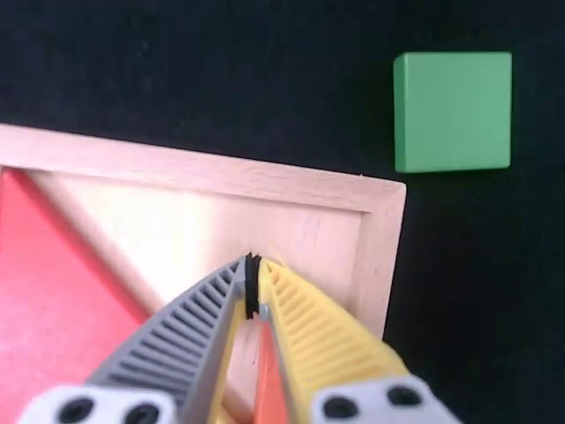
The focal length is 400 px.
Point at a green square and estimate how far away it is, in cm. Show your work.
Pixel: (452, 109)
Edges: (452, 52), (452, 170)
Apparent span = 170 - 52 = 118 px
Real span ≈ 3.6 cm
Distance = focal length * real span / apparent span = 400 * 3.6 / 118 = 12.2 cm
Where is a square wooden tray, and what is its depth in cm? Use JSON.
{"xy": [381, 256], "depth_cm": 13.5}
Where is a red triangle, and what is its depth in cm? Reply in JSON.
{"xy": [53, 292], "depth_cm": 12.4}
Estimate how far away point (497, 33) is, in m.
0.129
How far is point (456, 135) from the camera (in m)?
0.126
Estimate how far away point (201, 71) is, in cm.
11.7
